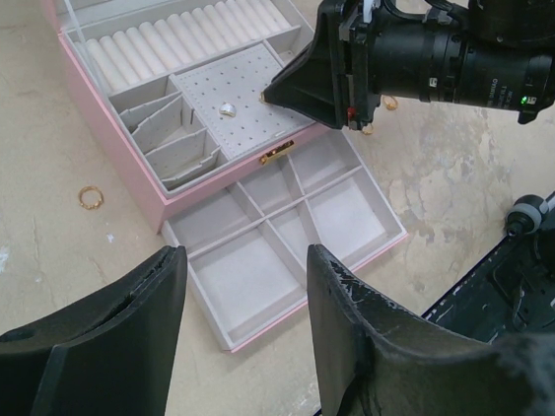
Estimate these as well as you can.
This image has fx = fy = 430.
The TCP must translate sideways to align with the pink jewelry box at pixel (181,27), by 73mm to the left.
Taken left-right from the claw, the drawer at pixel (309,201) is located 51mm to the right.
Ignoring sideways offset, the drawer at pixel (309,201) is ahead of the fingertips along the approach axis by 202mm.
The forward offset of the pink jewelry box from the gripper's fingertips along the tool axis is 298mm.
